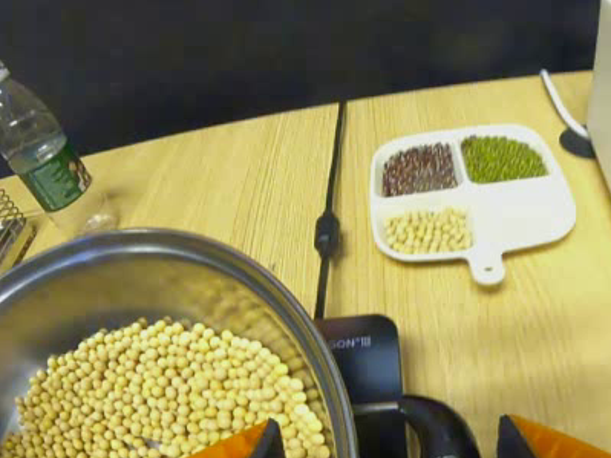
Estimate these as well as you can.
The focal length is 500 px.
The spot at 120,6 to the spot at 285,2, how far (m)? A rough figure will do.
Approximately 0.20 meters.
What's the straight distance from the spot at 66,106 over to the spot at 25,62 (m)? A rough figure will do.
Approximately 0.09 meters.
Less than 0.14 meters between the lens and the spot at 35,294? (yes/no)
No.
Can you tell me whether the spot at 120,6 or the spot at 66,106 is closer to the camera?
The spot at 120,6.
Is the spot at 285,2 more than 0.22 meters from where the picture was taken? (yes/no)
Yes.
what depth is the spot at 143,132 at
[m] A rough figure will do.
Approximately 0.61 meters.
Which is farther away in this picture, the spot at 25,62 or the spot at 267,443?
The spot at 25,62.
